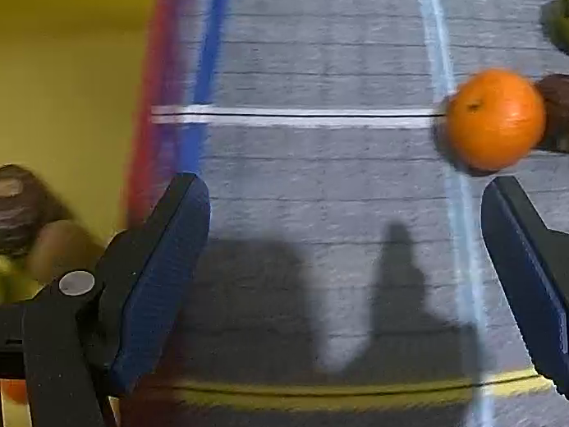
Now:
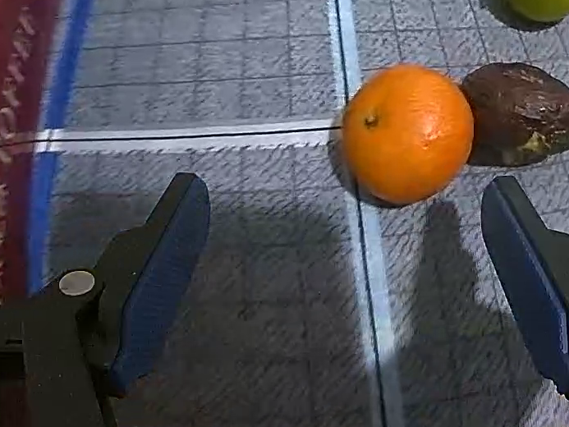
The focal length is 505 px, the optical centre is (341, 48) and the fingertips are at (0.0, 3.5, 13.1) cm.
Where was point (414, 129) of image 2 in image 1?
[505, 113]
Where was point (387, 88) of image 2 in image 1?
[485, 83]
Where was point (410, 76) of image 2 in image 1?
[501, 76]
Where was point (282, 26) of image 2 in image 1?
[390, 37]
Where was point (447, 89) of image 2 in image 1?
[527, 87]
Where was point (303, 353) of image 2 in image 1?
[410, 283]
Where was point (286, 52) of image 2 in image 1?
[395, 56]
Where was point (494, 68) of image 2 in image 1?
[555, 77]
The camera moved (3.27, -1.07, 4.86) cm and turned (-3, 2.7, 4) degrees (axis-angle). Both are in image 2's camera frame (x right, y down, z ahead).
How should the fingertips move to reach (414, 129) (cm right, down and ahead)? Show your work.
In image 1: (505, 113)
Lens distortion: too large to triangulate
Depth by eye ≈ 12.5 cm
Right of the camera = (x − centre x) × depth / focal length = (414 − 341) × 12.5 / 505 = 1.8 cm
Down from the camera = (y − centre y) × depth / focal length = (129 − 48) × 12.5 / 505 = 2.0 cm
Offset = (right, down, depth) − fingertips = (1.8, 2.0, 12.5) − (0.0, 3.5, 13.1) = (1.8, -1.5, -0.6) cm
Between the fingers? maybe
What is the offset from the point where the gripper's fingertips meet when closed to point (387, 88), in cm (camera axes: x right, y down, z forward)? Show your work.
In image 1: (485, 83)
Lens distortion: too large to triangulate
Depth by eye ≈ 13.2 cm
Right of the camera = (x − centre x) × depth / focal length = (387 − 341) × 13.2 / 505 = 1.2 cm
Down from the camera = (y − centre y) × depth / focal length = (88 − 48) × 13.2 / 505 = 1.0 cm
Offset = (right, down, depth) − fingertips = (1.2, 1.0, 13.2) − (0.0, 3.5, 13.1) = (1.2, -2.5, 0.1) cm
Between the fingers? no
